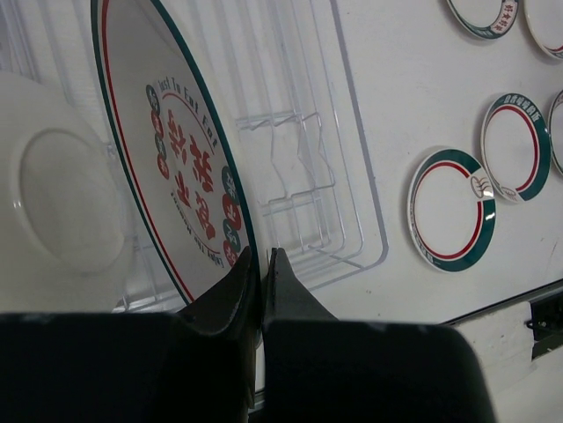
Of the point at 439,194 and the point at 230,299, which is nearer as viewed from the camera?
the point at 230,299

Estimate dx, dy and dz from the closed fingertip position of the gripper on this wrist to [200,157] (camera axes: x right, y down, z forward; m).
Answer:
(-0.034, -0.046, 0.021)

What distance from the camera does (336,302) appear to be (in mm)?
478

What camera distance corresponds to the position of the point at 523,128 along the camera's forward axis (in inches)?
25.48

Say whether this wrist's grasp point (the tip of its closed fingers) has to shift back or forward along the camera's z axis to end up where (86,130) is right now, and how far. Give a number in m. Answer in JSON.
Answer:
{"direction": "forward", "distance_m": 0.127}

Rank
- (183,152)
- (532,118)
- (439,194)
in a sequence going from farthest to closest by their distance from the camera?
1. (532,118)
2. (439,194)
3. (183,152)

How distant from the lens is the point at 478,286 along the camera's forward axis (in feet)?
1.955

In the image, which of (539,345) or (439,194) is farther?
(539,345)

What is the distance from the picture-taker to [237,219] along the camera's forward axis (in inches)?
6.20

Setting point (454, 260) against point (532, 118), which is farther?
point (532, 118)

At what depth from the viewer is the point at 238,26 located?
0.426 meters

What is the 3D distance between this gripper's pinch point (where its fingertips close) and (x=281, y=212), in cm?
29.6

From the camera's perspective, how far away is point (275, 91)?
1.461 ft

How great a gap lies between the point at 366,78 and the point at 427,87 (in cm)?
12.3

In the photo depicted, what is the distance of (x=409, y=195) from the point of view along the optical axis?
0.530 meters

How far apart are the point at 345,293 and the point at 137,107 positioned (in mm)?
376

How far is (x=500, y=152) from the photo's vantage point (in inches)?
24.38

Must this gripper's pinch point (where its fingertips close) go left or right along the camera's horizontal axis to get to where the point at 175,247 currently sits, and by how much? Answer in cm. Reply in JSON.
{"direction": "left", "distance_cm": 6.4}

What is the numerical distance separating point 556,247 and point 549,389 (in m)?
0.285

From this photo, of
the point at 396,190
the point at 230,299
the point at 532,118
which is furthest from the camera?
the point at 532,118

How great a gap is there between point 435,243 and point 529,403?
1.309ft

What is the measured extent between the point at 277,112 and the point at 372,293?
0.289 m

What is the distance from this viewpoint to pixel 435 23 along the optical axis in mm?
565

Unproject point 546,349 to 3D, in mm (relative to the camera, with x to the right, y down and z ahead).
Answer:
(532, 271, 680)

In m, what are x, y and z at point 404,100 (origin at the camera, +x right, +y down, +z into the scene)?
(0.193, -0.177, 0.535)

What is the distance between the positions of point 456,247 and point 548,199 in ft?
0.915

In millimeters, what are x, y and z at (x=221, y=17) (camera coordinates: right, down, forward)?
(-72, -239, 417)
